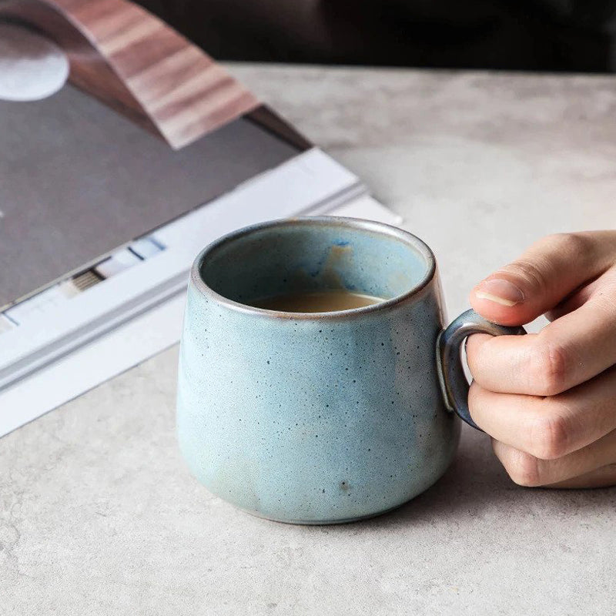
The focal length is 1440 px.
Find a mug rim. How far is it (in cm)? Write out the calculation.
Location: (324, 222)
Endpoints: (190, 273), (435, 259)
Apparent size = sqrt((435 - 190)^2 + (273 - 259)^2) = 245 px
True size: about 8.5 cm
Distance = focal length * true size / apparent size = 1440 * 8.5 / 245 = 50.0 cm
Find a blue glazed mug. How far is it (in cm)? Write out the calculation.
Location: (319, 373)
Endpoints: (306, 521), (334, 219)
Apparent size = sqrt((334 - 306)^2 + (521 - 219)^2) = 303 px
True size: about 10.1 cm
Distance = focal length * true size / apparent size = 1440 * 10.1 / 303 = 48.0 cm
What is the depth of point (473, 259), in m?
0.690
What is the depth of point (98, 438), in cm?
56.2
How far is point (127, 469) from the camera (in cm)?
54.2
